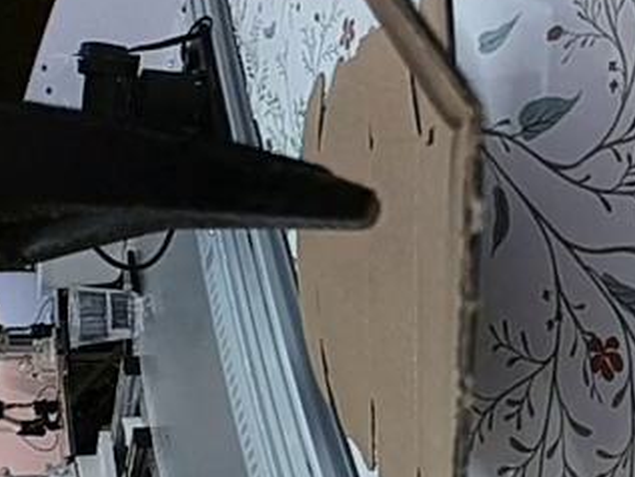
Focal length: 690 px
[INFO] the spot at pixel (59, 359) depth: 3424 mm
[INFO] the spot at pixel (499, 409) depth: 249 mm
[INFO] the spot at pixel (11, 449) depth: 3591 mm
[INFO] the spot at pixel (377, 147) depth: 322 mm
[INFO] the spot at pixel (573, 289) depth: 216 mm
